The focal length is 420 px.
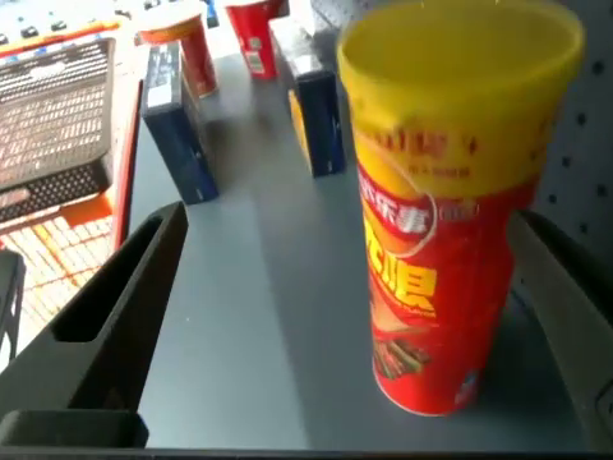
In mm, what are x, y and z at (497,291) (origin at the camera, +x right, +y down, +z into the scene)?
(81, 26, 173)

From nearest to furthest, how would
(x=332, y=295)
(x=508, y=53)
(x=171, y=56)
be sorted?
(x=508, y=53)
(x=332, y=295)
(x=171, y=56)

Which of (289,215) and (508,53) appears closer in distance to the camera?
(508,53)

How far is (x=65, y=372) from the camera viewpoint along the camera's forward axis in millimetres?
72

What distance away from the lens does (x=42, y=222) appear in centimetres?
69.1

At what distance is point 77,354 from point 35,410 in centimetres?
1.2

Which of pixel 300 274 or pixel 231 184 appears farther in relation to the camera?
pixel 231 184

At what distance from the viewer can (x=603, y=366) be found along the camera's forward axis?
8.0 cm

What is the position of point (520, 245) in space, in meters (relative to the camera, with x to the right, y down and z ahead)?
(0.059, 0.004, 0.114)

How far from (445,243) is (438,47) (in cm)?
6.5

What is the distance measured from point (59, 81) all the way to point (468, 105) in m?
1.156

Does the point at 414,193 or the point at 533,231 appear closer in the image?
the point at 533,231

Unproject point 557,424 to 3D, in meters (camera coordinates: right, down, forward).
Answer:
(0.147, 0.114, 0.238)

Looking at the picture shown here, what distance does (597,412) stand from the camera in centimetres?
8.2

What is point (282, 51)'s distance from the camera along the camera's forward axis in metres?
0.400

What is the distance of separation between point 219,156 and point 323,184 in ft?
0.450

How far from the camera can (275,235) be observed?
38.1 centimetres

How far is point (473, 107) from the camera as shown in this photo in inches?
4.21

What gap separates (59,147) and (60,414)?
0.881 m

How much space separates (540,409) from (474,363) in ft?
0.240

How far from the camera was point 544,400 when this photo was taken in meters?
0.248

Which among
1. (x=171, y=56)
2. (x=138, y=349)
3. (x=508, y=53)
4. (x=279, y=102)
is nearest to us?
(x=138, y=349)

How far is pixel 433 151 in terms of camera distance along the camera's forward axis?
0.119m
